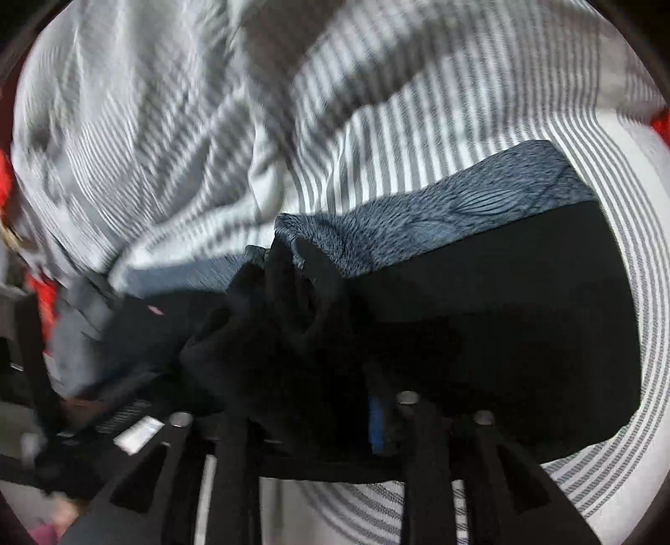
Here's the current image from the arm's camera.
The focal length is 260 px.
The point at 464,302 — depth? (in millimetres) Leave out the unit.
128
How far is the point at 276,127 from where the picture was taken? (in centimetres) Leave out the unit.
20.4
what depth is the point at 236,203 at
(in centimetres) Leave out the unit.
25.3
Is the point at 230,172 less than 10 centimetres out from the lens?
no
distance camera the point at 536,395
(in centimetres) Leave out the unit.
9.4
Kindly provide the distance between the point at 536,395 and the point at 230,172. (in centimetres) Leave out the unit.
32.3
